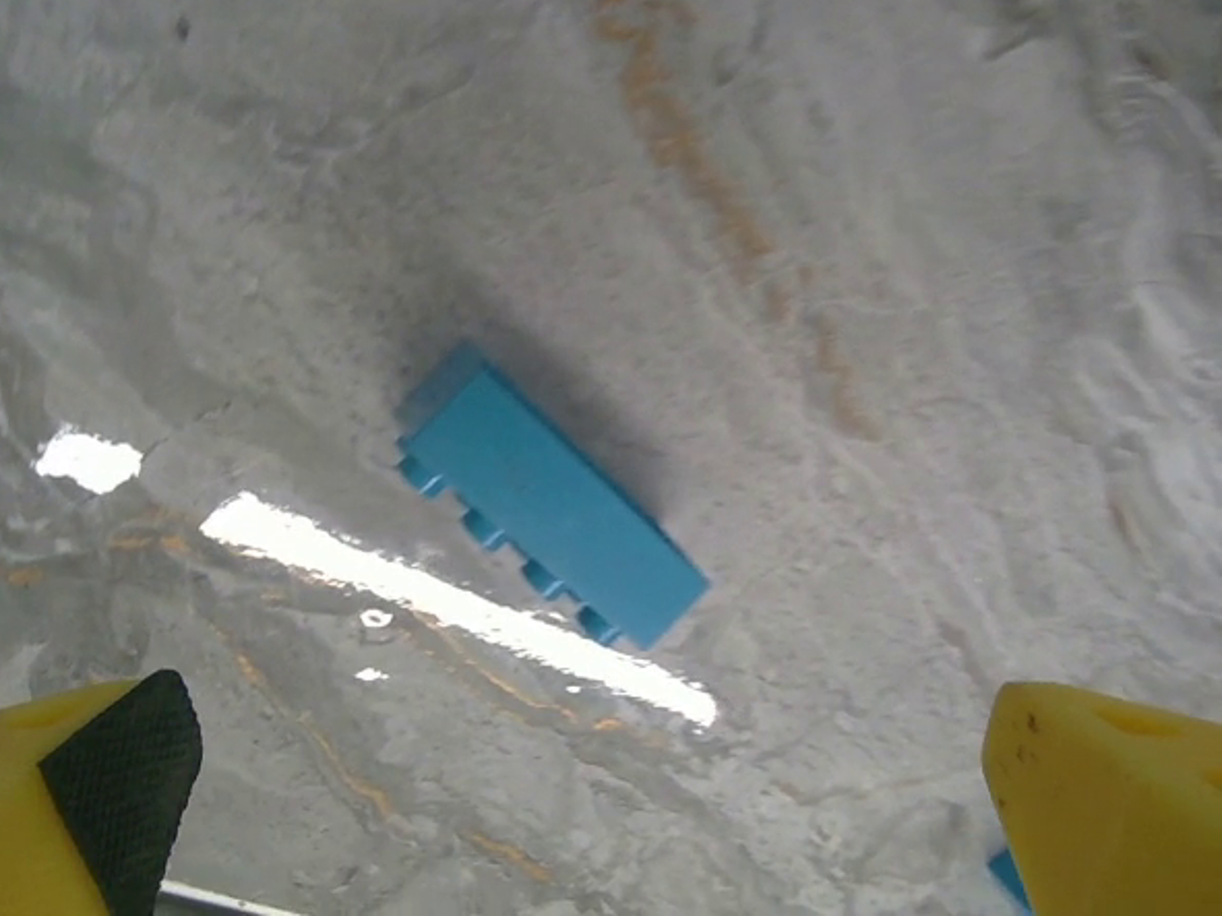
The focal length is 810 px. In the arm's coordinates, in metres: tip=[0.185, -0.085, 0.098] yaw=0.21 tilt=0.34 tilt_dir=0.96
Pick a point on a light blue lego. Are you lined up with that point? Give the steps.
Light blue lego: pixel (551, 501)
Going straight down, the gripper lands at: (501, 544)
Offset right in the picture ≈ 0.009 m
Offset up in the picture ≈ 0.007 m
Picture right, in the arm's axes = (cos(yaw), sin(yaw)) = (cos(0.21), sin(0.21)) = (0.978, 0.208)
Picture up, in the arm's axes = (-sin(yaw), cos(yaw)) = (-0.208, 0.978)
Move = offset right × picture right + offset up × picture up = 0.009 × (0.978, 0.208) + 0.007 × (-0.208, 0.978) = (0.007, 0.009) m
Goal = tip + move = (0.185, -0.085) + (0.007, 0.009) = (0.192, -0.076) m
Distance to move = √(0.007² + 0.009²) = 0.011 m
Lined up (within 0.02 m)? 0.011 < 0.02, so yes
